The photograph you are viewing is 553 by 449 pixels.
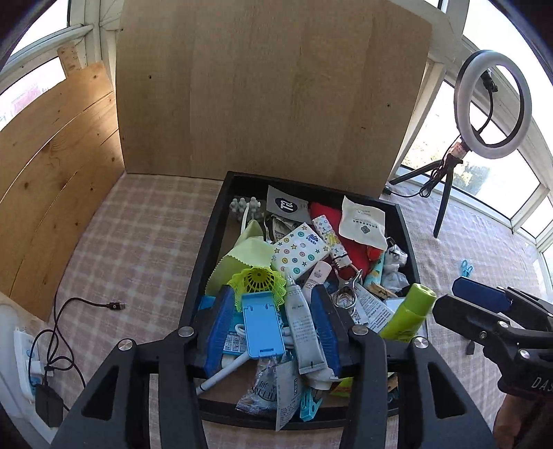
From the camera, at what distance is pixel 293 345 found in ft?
0.64

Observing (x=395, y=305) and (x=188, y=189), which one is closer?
(x=395, y=305)

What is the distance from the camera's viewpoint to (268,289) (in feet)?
0.73

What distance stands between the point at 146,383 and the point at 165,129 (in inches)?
15.39

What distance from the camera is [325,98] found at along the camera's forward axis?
0.908ft

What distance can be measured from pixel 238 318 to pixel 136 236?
22.2cm

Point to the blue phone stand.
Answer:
(262, 325)

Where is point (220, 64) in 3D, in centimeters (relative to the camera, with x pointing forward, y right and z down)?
(24.4, -8.2, -26.5)

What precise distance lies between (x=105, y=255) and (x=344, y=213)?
1.279 ft

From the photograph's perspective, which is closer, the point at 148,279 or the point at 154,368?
the point at 154,368

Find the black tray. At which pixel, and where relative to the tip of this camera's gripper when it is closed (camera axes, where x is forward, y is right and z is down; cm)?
(204, 249), offset (12.2, -8.4, -1.6)

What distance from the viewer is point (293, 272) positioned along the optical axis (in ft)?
0.81

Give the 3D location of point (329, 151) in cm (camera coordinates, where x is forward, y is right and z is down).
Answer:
(33.6, 9.6, -14.3)

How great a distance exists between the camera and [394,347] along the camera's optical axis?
6.6cm

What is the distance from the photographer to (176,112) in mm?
298

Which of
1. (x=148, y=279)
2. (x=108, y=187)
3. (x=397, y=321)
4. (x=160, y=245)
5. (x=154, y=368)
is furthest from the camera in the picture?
(x=108, y=187)

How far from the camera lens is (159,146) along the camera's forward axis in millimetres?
342

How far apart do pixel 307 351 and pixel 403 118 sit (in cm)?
38.0

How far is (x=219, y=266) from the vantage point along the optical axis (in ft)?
0.74
